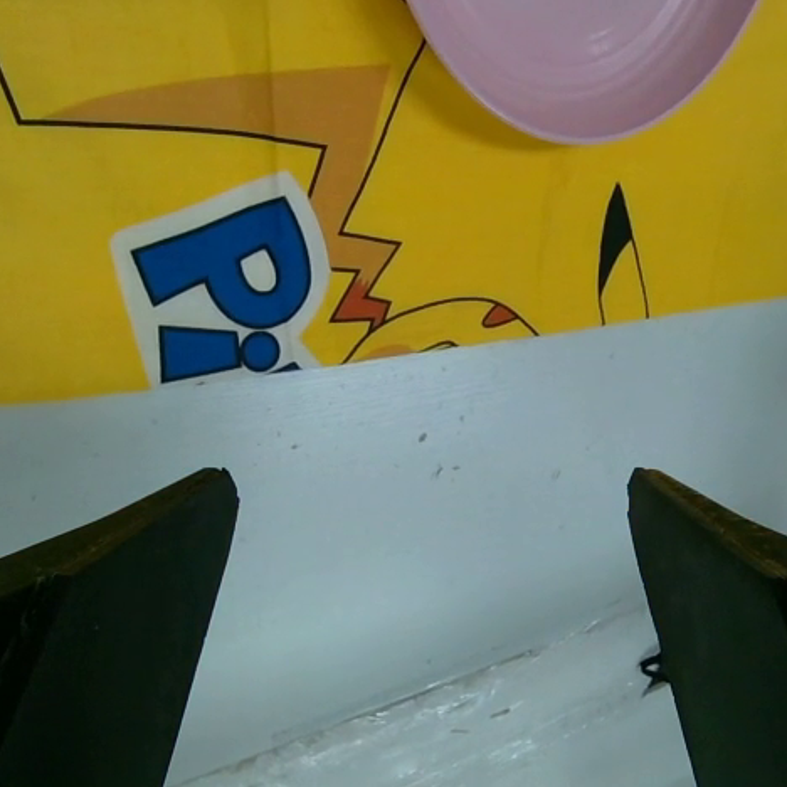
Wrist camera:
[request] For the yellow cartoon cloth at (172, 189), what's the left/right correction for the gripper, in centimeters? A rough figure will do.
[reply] left 10
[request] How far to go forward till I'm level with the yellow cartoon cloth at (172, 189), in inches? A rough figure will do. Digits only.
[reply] 5
